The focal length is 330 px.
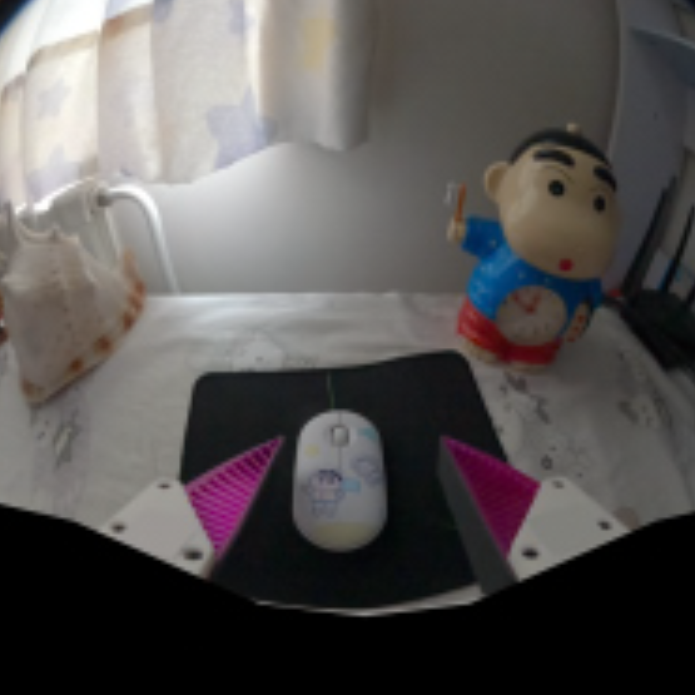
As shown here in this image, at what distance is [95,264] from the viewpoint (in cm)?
26.9

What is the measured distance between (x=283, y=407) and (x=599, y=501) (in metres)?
0.284

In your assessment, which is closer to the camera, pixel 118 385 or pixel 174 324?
pixel 118 385

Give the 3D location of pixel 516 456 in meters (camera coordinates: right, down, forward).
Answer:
(0.134, 0.091, 0.230)

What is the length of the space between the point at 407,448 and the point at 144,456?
20.8 cm

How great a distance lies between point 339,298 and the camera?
14.08 inches

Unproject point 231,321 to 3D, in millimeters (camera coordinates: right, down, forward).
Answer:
(-121, -26, 327)

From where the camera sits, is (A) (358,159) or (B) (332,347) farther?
(A) (358,159)

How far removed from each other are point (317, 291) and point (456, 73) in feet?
1.615

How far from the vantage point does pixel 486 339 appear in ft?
0.959

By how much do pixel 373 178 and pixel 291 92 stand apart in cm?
20.4

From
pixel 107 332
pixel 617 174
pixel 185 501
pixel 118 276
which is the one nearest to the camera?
pixel 185 501

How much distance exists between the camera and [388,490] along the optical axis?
0.214 meters

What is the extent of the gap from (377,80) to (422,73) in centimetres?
7.3

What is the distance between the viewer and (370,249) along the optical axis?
59.6cm

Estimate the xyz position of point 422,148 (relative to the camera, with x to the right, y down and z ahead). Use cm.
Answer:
(12.0, -32.2, 45.4)

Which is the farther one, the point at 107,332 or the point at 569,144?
the point at 107,332

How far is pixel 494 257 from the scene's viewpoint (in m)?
0.259

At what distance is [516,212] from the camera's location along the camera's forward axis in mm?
202

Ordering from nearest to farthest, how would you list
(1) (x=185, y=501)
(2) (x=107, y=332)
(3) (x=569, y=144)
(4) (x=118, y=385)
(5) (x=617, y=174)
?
(1) (x=185, y=501), (3) (x=569, y=144), (4) (x=118, y=385), (2) (x=107, y=332), (5) (x=617, y=174)

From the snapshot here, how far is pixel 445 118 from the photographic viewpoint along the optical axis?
16.26 inches

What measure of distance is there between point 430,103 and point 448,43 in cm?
11.8

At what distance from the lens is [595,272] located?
189 mm
